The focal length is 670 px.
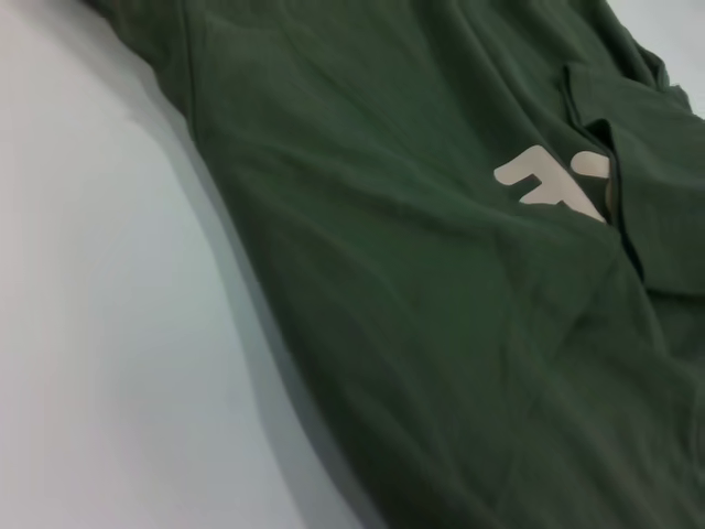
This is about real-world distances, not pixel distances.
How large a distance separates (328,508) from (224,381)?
4.7cm

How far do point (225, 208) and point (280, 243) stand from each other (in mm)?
25

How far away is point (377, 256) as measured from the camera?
0.813ft

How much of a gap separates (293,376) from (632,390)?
14.9 cm

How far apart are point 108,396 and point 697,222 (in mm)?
310

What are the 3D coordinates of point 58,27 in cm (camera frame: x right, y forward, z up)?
(-10.7, 25.4, 9.1)

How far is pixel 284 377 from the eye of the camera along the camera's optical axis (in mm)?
209

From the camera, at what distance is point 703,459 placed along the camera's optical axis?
27.3 centimetres

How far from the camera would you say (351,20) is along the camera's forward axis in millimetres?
355

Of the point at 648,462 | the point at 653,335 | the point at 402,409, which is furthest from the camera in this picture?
the point at 653,335

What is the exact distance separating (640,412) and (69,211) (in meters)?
0.224

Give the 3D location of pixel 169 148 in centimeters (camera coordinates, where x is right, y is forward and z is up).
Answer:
(-6.4, 24.3, 4.4)

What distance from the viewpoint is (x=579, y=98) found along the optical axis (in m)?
0.422

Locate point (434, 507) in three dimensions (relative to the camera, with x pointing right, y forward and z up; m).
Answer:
(0.026, 0.199, -0.070)

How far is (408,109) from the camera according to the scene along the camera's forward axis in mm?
329

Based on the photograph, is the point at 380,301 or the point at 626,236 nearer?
the point at 380,301

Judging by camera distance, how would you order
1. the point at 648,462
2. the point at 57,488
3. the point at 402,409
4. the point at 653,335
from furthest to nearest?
the point at 653,335
the point at 648,462
the point at 402,409
the point at 57,488

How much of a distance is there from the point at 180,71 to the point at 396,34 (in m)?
0.154

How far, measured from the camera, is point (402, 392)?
0.703 ft

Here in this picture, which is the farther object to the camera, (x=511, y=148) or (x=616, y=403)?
(x=511, y=148)

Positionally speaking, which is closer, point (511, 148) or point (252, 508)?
point (252, 508)

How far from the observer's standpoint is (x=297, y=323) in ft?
0.711

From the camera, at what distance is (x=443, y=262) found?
0.859 feet
